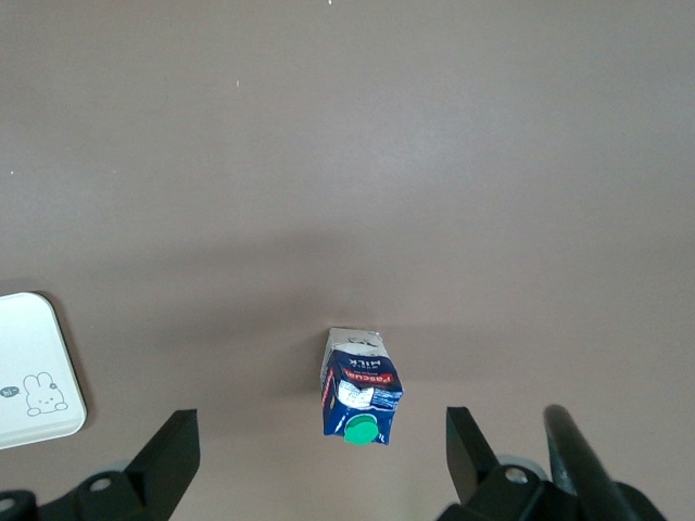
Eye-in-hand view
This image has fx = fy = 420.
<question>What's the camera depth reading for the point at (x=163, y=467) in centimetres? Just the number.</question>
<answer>12.0</answer>
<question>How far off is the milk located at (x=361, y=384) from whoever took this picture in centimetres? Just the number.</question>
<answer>42.5</answer>
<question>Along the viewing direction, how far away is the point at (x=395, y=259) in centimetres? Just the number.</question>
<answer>59.2</answer>
